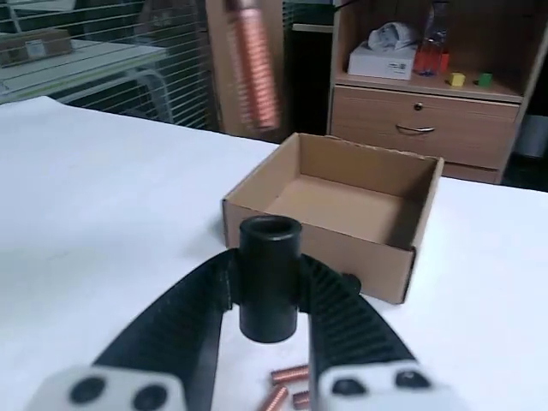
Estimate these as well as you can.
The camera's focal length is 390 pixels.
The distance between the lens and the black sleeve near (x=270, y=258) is 123 mm.
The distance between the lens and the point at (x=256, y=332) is 131 mm.
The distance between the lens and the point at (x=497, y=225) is 366 mm.
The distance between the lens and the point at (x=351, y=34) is 1235 mm.
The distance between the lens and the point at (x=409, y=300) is 285 mm.
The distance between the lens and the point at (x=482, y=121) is 1061 mm.
